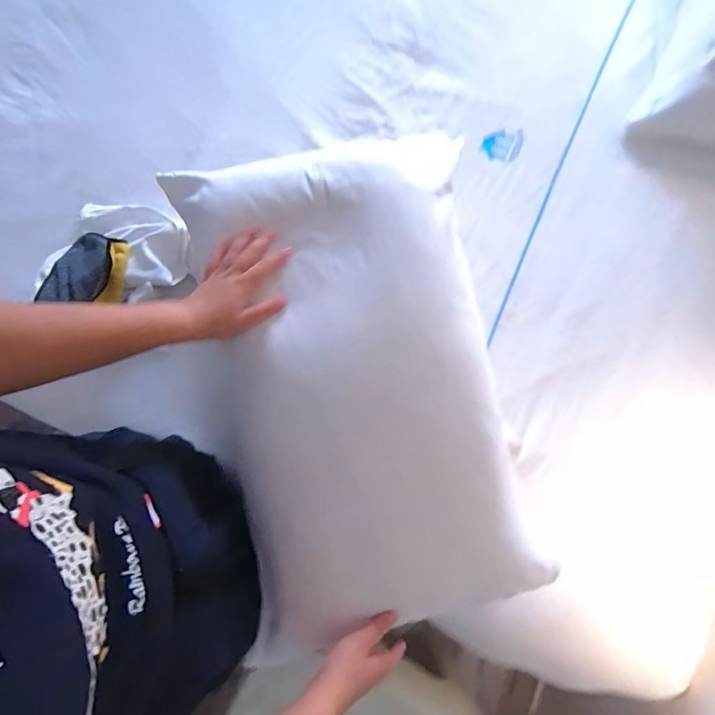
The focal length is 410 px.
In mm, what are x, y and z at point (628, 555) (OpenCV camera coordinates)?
(431, 311, 688)

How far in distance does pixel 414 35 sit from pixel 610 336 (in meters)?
0.75

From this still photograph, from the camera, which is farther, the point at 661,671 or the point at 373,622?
the point at 661,671

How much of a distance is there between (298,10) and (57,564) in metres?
1.07

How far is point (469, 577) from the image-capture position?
0.55 metres

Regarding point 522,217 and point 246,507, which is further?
point 522,217

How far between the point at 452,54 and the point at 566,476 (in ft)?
2.90

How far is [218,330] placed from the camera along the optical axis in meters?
0.49

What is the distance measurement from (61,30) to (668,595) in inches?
56.75

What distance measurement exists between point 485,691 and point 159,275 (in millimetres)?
1244

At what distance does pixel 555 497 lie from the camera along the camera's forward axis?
29.31 inches

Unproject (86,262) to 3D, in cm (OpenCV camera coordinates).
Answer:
(-47.9, -17.0, 69.4)

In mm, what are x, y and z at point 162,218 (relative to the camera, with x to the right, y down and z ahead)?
(-359, -259, 722)

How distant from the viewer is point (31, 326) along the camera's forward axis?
359 mm

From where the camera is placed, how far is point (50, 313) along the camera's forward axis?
367 millimetres

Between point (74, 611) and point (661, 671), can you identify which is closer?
point (74, 611)

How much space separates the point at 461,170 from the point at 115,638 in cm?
87.3

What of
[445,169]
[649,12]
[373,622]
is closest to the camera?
[373,622]

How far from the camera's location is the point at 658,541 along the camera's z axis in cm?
67.8

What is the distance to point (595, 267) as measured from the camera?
777 millimetres

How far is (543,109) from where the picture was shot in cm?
80.8

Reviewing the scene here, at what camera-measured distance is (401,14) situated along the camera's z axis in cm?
84.5

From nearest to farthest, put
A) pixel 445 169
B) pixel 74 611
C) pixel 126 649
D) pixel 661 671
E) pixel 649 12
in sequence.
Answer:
pixel 74 611, pixel 126 649, pixel 445 169, pixel 661 671, pixel 649 12
